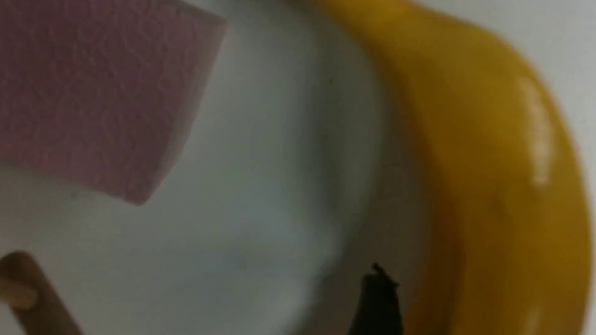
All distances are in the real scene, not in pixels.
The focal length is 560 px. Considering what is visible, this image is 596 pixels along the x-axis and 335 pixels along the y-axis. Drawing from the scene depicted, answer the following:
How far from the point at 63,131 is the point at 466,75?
0.08 meters

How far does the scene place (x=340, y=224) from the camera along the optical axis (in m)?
0.14

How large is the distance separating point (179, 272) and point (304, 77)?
0.06m

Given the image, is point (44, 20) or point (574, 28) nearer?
point (44, 20)

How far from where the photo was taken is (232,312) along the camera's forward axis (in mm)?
149

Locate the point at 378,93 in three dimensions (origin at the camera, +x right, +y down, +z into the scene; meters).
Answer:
(0.020, -0.018, 0.134)

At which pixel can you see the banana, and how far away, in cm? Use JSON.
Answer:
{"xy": [509, 211], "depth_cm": 11.2}

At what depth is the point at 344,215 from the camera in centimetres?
14.2

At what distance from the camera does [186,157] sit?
0.14 metres

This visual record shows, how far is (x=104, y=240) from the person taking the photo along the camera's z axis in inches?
5.68

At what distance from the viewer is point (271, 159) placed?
139mm

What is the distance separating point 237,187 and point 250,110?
0.02 meters

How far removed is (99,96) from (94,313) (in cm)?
7.4

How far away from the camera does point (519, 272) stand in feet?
0.37

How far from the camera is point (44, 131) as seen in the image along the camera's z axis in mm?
100

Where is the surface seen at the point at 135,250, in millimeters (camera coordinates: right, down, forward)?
(-41, 21, 145)

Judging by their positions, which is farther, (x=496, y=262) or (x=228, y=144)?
(x=228, y=144)

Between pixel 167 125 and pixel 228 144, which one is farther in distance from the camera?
pixel 228 144
